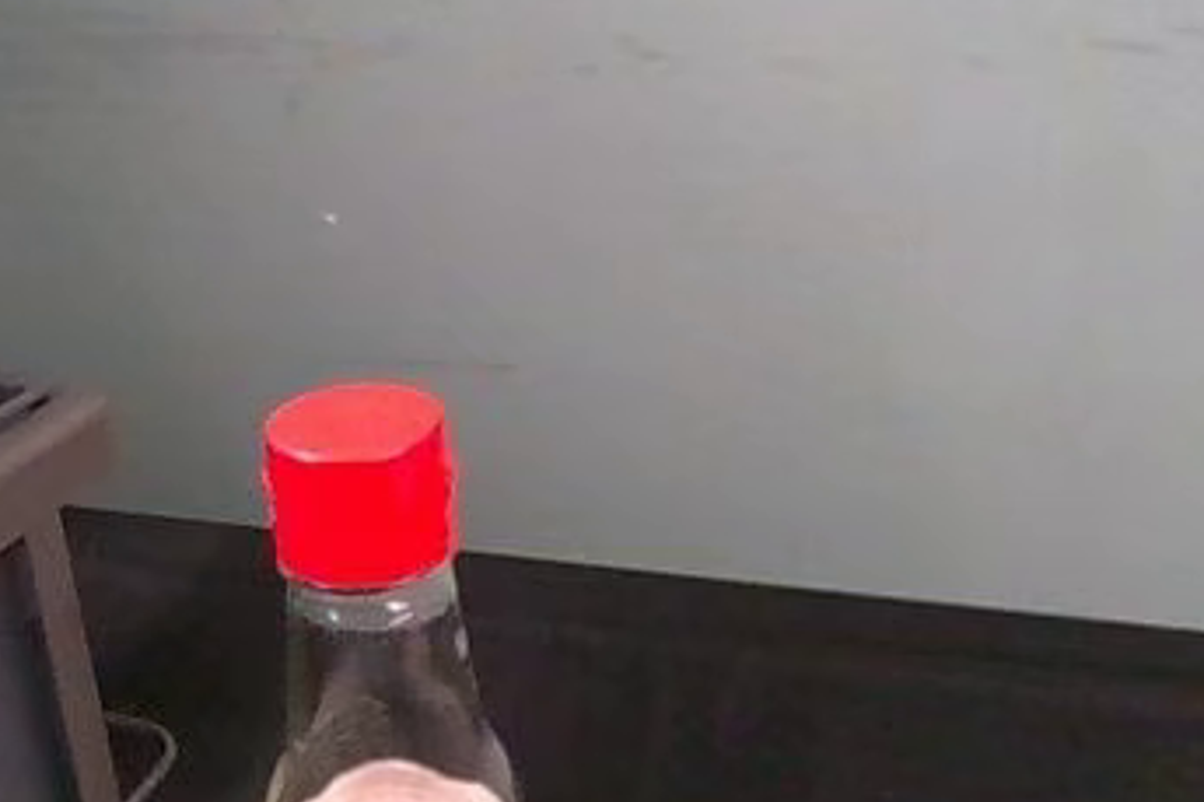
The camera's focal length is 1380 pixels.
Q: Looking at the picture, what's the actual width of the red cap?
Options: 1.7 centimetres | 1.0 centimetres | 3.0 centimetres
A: 3.0 centimetres
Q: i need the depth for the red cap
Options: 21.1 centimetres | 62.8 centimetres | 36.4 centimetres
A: 21.1 centimetres
